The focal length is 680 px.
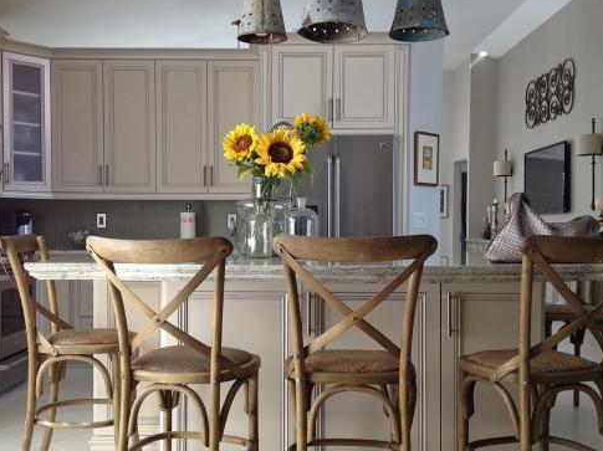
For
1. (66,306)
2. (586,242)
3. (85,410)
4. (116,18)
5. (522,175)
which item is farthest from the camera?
(522,175)

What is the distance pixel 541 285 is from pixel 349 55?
10.5ft

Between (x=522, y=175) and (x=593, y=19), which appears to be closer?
(x=593, y=19)

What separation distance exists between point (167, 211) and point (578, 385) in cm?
412

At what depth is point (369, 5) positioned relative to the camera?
6587mm

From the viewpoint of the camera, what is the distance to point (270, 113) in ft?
17.1

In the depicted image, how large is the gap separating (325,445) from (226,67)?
3.77 metres

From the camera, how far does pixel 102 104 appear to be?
5360 millimetres

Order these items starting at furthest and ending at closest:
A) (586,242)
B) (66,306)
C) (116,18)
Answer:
(116,18) → (66,306) → (586,242)

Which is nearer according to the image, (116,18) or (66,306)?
(66,306)

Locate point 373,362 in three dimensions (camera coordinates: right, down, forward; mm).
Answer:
(211, 401, 2002)

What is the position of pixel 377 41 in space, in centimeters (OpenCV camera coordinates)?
(57, -140, 524)

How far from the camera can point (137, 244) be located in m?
1.89

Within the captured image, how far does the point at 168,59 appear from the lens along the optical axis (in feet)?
17.7

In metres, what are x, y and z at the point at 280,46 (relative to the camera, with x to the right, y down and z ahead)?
(-0.16, -1.35, 5.19)

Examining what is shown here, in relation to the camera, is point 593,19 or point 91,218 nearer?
point 91,218

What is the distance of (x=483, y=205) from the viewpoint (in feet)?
33.6

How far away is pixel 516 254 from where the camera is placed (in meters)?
2.38

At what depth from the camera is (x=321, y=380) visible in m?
1.94

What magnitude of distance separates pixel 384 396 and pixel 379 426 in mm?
515

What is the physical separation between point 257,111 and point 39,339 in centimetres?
323

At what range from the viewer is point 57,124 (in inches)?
209

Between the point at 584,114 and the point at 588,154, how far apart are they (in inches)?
27.3
